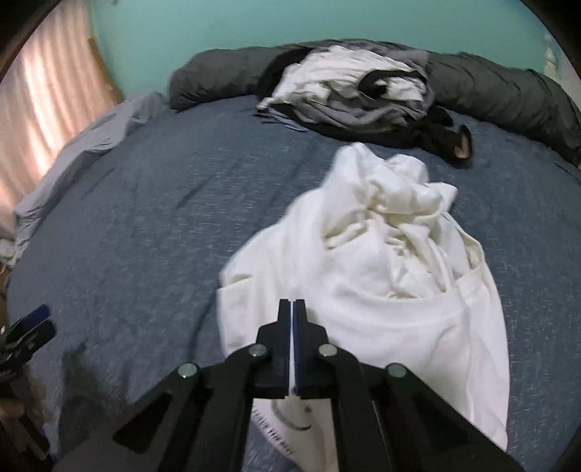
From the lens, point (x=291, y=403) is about 12.7 cm away.
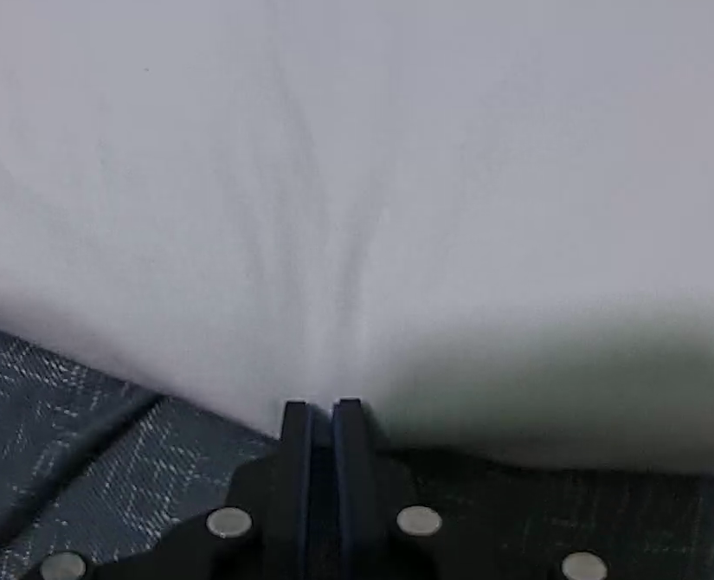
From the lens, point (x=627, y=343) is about 10.3 cm away.
